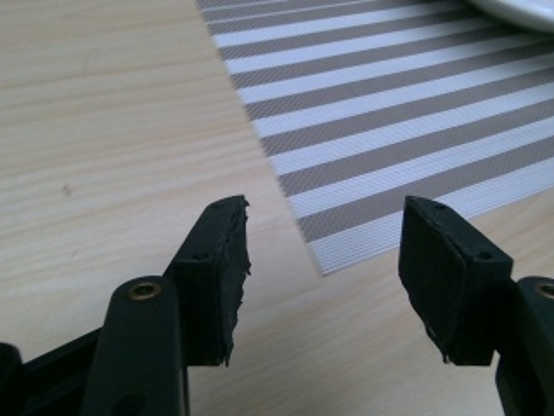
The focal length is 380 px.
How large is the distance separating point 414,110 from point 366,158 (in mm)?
46

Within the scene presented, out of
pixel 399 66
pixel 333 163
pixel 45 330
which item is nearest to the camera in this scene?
pixel 45 330

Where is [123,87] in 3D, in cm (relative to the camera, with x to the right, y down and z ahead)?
(-7.5, -5.9, 18.8)

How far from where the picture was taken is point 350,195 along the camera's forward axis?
0.17 metres

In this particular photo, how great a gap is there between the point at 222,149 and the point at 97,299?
80 millimetres

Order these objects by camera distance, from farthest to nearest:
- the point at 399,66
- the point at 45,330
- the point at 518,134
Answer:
the point at 399,66 → the point at 518,134 → the point at 45,330

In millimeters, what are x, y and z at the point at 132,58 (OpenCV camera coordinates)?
(-75, -78, 199)

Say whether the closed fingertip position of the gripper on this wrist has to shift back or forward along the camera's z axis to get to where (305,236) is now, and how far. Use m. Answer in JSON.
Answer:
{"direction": "forward", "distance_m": 0.040}

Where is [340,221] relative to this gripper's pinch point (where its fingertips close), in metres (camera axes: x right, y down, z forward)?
(0.012, -0.002, 0.045)

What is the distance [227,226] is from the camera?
0.09 m

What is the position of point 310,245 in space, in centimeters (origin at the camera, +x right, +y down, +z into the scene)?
(1.4, 1.5, 15.2)

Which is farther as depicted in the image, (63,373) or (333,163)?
(333,163)

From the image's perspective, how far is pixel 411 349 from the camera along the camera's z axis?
0.436ft

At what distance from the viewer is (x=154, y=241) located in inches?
5.82

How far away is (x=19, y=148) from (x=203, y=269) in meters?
0.14

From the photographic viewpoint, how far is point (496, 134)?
192mm

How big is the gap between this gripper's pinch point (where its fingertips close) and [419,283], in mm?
33

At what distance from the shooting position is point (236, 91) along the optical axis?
0.633ft

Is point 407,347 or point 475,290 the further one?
point 407,347

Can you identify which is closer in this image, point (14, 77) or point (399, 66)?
point (14, 77)

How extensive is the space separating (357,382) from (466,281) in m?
0.07

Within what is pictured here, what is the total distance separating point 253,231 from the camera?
15.3 centimetres

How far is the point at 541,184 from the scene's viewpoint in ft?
0.58

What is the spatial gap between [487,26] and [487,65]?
0.04 metres

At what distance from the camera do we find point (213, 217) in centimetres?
9.3

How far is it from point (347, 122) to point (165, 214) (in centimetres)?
9.8

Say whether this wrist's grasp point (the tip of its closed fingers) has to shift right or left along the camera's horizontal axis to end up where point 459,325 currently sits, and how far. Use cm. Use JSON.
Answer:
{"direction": "right", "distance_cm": 2.2}
